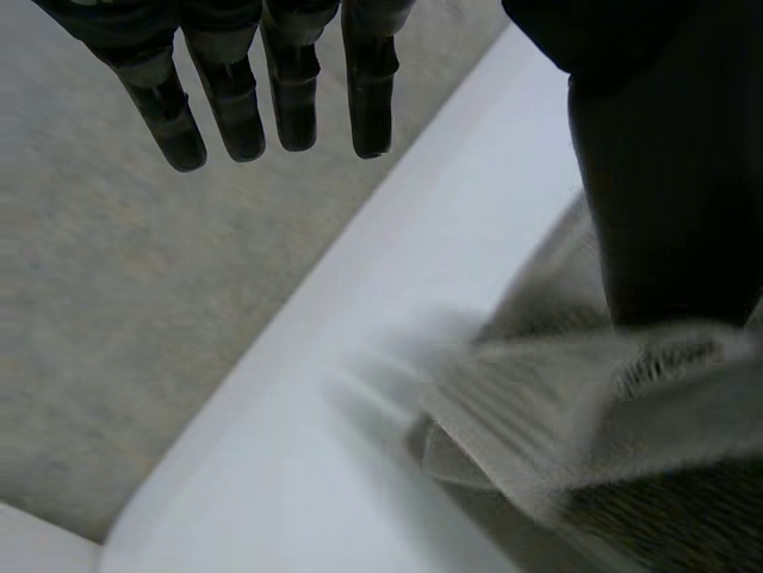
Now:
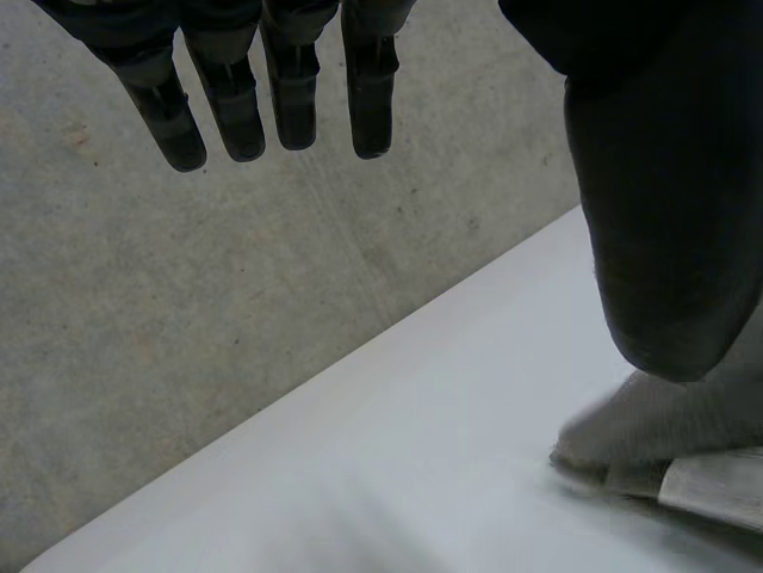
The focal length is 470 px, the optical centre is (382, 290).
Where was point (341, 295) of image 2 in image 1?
[334, 136]
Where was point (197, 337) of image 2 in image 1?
[191, 232]
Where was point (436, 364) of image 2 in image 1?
[475, 155]
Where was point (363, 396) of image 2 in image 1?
[402, 224]
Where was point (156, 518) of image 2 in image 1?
[227, 426]
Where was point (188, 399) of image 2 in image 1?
[211, 303]
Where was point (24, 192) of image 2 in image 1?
out of view
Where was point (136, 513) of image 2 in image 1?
[205, 431]
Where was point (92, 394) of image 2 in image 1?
[104, 330]
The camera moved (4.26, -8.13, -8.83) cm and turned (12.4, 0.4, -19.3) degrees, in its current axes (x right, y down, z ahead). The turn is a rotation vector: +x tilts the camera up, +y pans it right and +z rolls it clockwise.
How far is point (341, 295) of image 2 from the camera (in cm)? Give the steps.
In image 1: (334, 136)
Lens distortion: small
With the camera's turn undone = (334, 136) rotated by (-12.4, -0.4, 19.3) degrees = (368, 234)
Disparity in y = 234 - 295 = -61 px
Pixels from centre = 234 - 290 = -56 px
Depth = (focal length * move down - pixels from centre * move ahead) / disparity = (470 * (-8.13) - (-56) * (-8.83)) / (-61) = (-3821.1 - 494.48) / (-61) = -4315.58 / (-61) = 70.7 cm
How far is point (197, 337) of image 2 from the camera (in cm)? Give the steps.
In image 1: (191, 232)
Lens distortion: small
With the camera's turn undone = (191, 232) rotated by (-12.4, -0.4, 19.3) degrees = (203, 273)
Disparity in y = 273 - 337 = -64 px
Pixels from centre = 273 - 290 = -17 px
Depth = (focal length * move down - pixels from centre * move ahead) / disparity = (470 * (-8.13) - (-17) * (-8.83)) / (-64) = (-3821.1 - 150.11) / (-64) = -3971.21 / (-64) = 62.1 cm
